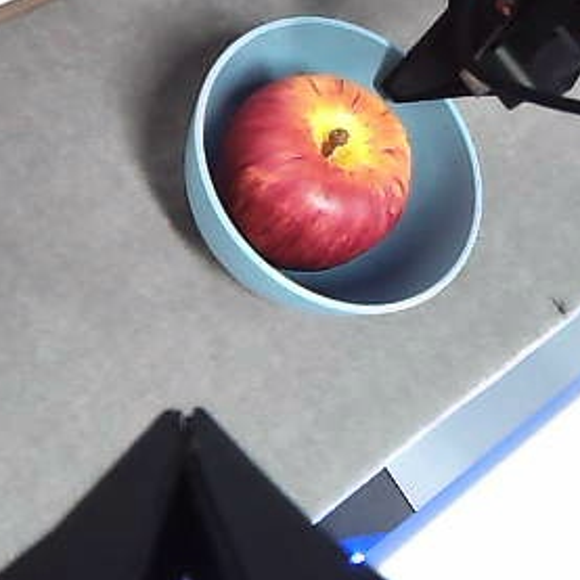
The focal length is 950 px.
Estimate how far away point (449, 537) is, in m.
0.393
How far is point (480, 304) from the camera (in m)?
0.423
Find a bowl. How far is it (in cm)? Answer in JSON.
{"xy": [421, 256], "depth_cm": 37.8}
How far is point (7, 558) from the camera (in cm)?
34.1
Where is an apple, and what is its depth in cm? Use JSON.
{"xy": [315, 174], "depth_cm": 34.6}
